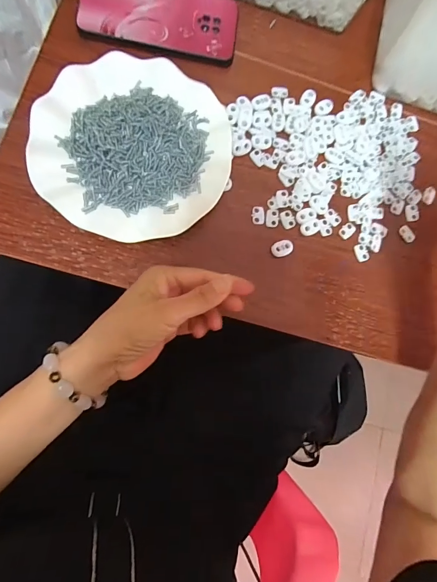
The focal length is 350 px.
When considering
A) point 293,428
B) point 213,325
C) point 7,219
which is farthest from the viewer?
point 293,428

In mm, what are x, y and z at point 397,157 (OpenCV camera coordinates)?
(205, -152, 401)

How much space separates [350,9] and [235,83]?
15.2 cm

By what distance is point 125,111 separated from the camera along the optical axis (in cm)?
34.3

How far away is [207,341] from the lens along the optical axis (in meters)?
0.410

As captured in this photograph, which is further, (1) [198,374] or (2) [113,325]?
(1) [198,374]

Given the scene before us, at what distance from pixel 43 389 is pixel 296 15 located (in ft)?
1.571

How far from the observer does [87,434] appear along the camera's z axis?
0.346 meters

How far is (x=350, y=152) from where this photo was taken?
39.0 centimetres

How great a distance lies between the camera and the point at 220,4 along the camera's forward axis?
386mm

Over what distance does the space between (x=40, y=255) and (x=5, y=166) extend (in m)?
0.095

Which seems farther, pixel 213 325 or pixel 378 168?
pixel 378 168

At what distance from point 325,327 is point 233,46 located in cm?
32.2

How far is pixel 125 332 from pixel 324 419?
27.85 inches

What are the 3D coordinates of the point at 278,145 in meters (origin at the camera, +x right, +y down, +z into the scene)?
(0.066, -0.159, 0.382)

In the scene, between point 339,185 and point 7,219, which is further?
point 339,185

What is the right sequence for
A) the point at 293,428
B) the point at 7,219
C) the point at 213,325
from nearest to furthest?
the point at 213,325
the point at 7,219
the point at 293,428

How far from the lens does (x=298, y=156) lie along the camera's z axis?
376 mm

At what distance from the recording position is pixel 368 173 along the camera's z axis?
0.390m

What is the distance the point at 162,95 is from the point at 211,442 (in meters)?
0.373

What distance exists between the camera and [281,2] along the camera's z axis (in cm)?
39.5

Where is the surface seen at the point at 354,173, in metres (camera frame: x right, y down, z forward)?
(0.150, -0.130, 0.389)

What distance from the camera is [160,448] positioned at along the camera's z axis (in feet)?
1.197
